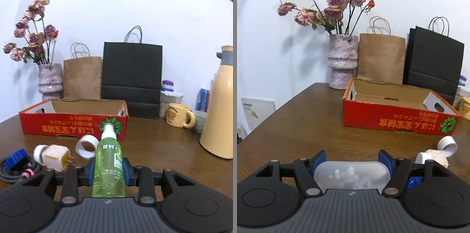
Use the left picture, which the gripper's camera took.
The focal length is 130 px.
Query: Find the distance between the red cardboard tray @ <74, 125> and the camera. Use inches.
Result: 13.3 inches
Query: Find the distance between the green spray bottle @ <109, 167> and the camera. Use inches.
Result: 4.6 inches
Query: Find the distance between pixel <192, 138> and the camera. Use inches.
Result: 15.3 inches
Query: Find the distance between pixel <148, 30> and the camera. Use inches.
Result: 22.3 inches
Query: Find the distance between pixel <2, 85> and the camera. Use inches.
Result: 28.9 inches
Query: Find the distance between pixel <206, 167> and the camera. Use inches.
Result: 9.5 inches
